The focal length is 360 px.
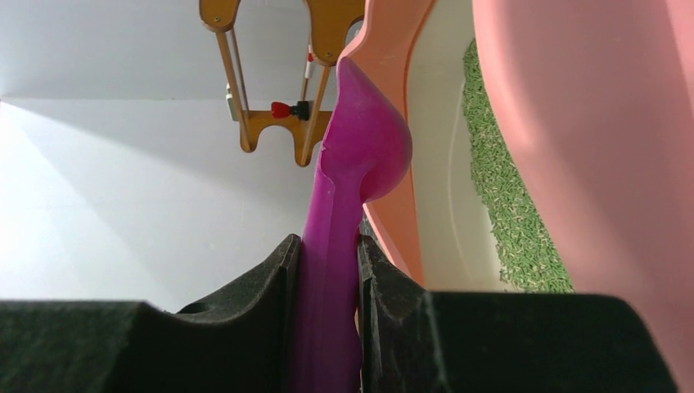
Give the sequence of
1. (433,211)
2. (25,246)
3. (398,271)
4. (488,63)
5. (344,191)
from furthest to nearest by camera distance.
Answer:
(25,246)
(433,211)
(344,191)
(488,63)
(398,271)

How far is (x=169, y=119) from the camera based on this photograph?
1000 millimetres

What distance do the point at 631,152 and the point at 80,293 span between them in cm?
113.3

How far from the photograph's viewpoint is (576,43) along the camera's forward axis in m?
0.12

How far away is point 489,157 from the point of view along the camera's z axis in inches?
14.15

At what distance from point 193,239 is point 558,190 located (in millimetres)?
988

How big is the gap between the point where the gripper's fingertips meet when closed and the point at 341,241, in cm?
1.8

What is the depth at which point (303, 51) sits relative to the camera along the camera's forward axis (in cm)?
81.8

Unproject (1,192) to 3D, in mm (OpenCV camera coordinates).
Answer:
(-884, -19, 896)

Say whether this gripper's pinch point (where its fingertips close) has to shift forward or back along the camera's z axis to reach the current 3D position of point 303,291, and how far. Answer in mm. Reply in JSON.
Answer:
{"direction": "back", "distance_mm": 31}

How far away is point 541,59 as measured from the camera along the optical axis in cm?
12.4

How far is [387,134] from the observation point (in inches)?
6.80

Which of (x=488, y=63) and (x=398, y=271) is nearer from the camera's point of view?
(x=398, y=271)

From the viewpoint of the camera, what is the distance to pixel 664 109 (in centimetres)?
12.2

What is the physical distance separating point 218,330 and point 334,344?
6.6cm

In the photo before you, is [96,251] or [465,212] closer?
[465,212]

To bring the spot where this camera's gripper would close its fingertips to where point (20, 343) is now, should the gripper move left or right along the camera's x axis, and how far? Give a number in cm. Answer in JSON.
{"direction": "left", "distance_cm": 2.1}

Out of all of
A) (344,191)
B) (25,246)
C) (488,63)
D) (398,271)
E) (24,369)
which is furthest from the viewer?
(25,246)

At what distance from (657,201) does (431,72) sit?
0.989 ft

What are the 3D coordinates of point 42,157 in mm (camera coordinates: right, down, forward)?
(-806, -112, 925)

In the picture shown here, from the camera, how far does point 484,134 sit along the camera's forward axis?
1.200ft

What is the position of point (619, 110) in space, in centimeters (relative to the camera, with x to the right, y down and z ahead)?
(9.4, -3.1, 12.2)

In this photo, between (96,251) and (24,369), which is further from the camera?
(96,251)

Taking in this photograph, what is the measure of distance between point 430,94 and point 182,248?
0.82 m

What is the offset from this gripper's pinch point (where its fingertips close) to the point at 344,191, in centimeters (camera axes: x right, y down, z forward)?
(0.7, -2.1, 0.3)

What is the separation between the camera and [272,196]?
3.366 ft

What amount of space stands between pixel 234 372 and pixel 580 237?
0.12m
